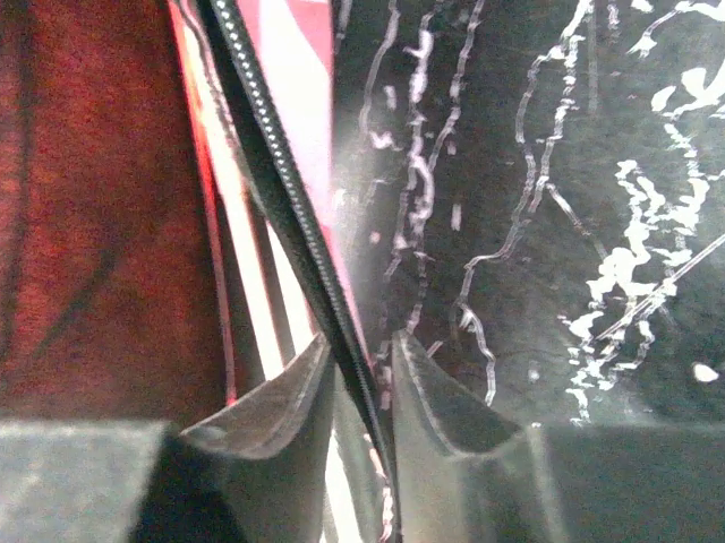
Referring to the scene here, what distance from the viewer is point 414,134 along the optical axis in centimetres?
21.6

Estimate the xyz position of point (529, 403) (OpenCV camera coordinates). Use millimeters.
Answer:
(62, 49, 181)

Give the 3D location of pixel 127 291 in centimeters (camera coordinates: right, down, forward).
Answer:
(-9.2, 0.8, 19.1)

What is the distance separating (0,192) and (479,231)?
0.544ft

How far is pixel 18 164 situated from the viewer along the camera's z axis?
16.1cm

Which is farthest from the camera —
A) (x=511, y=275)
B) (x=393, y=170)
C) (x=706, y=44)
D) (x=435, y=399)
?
(x=393, y=170)

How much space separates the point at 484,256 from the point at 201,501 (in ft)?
0.564

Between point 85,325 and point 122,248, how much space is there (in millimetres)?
32

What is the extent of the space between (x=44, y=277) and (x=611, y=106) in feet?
0.626

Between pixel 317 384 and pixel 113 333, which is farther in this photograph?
pixel 113 333

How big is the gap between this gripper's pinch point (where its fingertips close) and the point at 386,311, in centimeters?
10.1

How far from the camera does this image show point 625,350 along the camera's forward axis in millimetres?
148

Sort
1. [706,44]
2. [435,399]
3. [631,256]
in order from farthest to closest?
[631,256]
[706,44]
[435,399]

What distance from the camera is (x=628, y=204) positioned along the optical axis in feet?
0.467

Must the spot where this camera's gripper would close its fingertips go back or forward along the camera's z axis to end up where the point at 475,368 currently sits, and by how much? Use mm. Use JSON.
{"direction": "forward", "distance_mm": 53}

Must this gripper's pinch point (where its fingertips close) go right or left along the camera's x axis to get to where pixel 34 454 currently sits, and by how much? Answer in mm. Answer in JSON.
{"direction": "left", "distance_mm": 22}

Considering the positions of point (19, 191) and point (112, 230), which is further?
point (112, 230)

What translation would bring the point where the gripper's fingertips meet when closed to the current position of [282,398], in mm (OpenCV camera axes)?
(-15, 2, -59)

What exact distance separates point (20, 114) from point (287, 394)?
0.141 metres

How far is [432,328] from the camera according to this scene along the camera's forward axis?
0.727 ft

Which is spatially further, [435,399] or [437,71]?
[437,71]

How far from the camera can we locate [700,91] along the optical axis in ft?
0.406

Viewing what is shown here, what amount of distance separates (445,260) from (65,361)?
150 mm

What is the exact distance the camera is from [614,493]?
0.030 metres

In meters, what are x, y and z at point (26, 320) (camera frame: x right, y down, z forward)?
(-0.112, 0.016, 0.163)

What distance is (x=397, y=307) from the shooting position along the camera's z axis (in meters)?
0.241

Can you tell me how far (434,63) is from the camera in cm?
20.2
